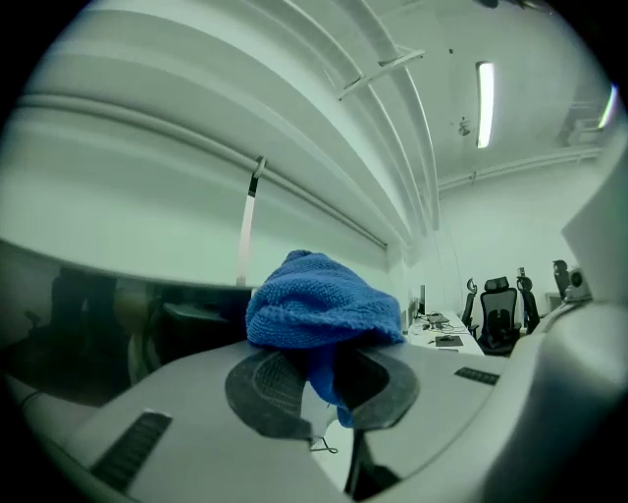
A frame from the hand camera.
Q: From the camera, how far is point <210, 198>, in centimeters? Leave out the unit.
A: 46.2
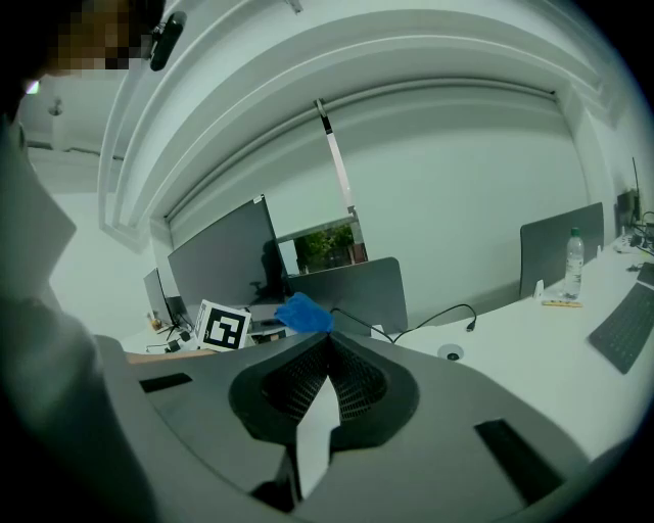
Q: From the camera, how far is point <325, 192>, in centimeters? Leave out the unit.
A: 70.2
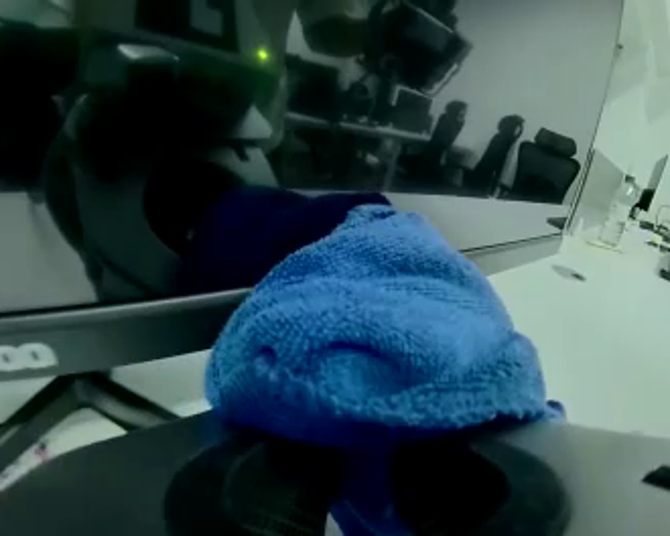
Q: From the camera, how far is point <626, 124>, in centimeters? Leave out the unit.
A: 125.4
